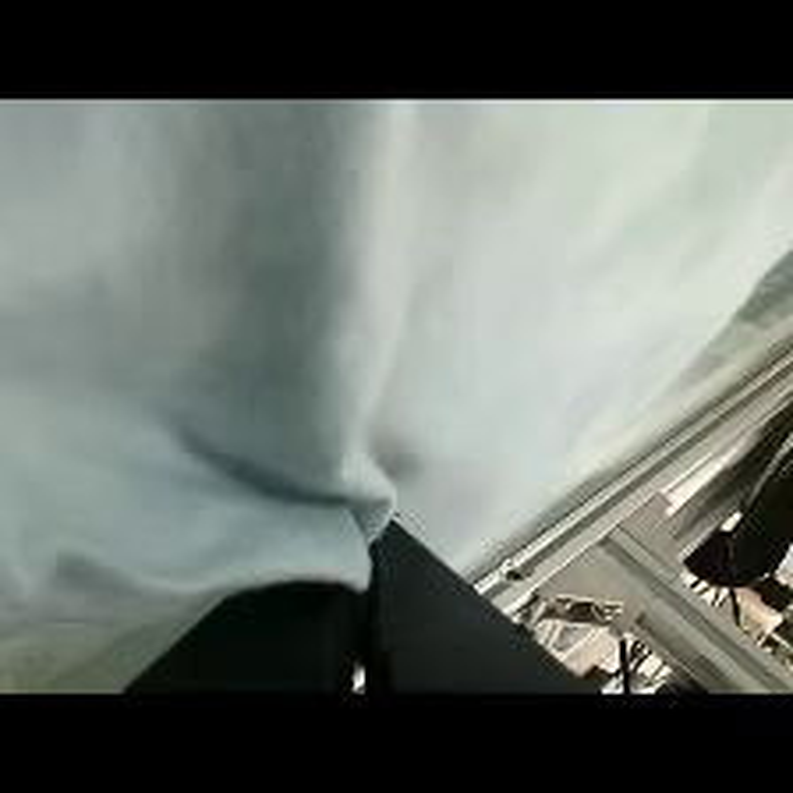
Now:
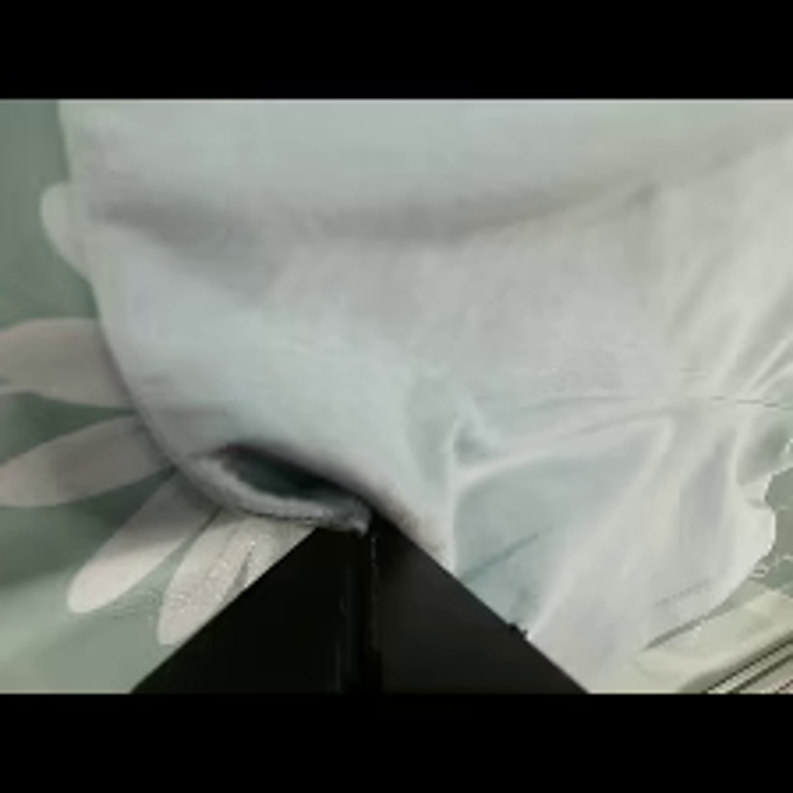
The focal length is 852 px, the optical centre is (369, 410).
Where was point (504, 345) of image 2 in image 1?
out of view
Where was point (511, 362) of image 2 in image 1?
out of view
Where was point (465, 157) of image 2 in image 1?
out of view
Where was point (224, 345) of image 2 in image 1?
out of view
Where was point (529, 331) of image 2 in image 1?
out of view
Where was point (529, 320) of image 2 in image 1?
out of view
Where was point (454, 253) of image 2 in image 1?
out of view
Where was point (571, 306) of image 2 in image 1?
out of view
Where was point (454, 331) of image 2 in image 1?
out of view
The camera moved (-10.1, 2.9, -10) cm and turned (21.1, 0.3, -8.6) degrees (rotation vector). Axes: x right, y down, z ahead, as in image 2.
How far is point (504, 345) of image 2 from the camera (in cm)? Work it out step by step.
Same point in image 1: out of view, so can't triangulate
Depth by eye ≈ 16.9 cm
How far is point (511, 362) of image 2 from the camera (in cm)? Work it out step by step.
Same point in image 1: out of view, so can't triangulate
Depth by eye ≈ 17.3 cm
